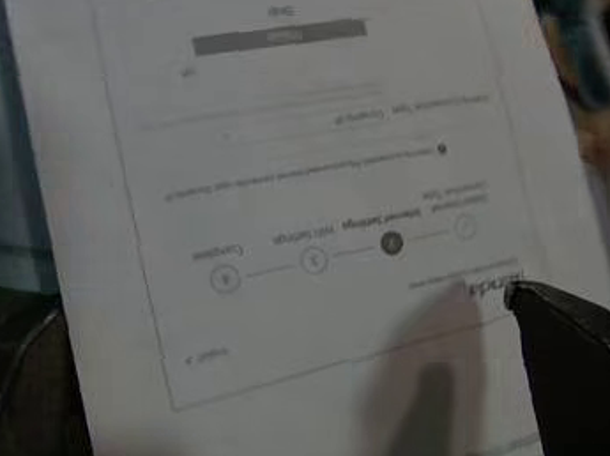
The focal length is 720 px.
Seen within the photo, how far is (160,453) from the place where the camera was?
0.10 m

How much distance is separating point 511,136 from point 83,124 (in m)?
0.08

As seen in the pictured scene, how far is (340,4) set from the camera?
0.410ft

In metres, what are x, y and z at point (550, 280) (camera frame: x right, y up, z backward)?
(0.044, -0.009, -0.133)

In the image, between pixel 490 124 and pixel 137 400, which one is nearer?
pixel 137 400

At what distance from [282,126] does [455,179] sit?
34 millimetres

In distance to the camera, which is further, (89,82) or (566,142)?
(566,142)

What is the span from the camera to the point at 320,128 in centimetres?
11.8

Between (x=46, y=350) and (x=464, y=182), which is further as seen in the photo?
(x=464, y=182)

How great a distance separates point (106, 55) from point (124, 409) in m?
0.05

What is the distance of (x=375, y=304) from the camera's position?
0.12m

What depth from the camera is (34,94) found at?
0.329 ft

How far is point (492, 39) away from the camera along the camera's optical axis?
0.14 metres

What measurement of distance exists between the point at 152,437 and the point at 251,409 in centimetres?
1.5

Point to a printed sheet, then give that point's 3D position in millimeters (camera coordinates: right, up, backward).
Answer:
(292,200), at (-2, 4, -114)

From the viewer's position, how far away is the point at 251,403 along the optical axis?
105 millimetres

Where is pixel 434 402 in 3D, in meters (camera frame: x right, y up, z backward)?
(0.021, -0.028, -0.119)

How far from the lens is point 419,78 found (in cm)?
12.9
